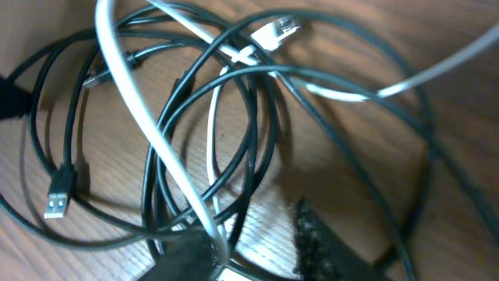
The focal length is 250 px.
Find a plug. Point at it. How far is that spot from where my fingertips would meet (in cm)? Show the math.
Where the fingertips would meet: at (246, 232), depth: about 9.5 cm
Plug: at (61, 190), depth: about 16.9 cm
Ahead = object depth - fingertip depth = 16.9 - 9.5 = 7.4 cm
Right of the fingertips: about -12.5 cm
Down from the fingertips: about -0.1 cm
Straight-line distance = sqrt(ahead^2 + right^2 + down^2) = sqrt(7.4^2 + (-12.5)^2 + (-0.1)^2) = 14.5 cm
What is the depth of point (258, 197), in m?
0.144
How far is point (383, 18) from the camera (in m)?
0.143
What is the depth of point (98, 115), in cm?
18.0
